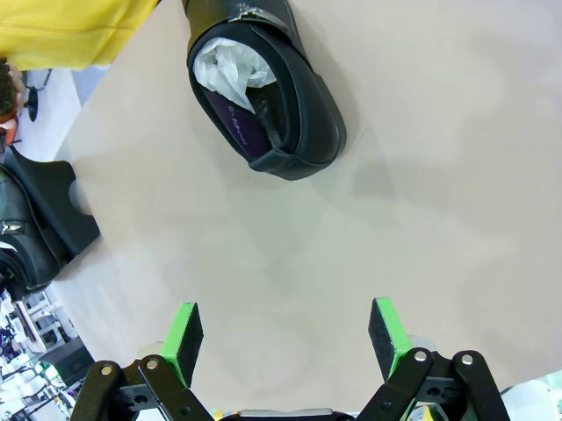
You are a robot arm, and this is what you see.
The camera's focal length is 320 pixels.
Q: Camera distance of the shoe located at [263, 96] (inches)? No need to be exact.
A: 9
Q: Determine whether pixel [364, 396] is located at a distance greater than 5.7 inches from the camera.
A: yes
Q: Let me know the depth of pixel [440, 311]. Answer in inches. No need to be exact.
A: 11
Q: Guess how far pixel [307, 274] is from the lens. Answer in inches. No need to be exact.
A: 13
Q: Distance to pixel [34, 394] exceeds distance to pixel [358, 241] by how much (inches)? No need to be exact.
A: 77
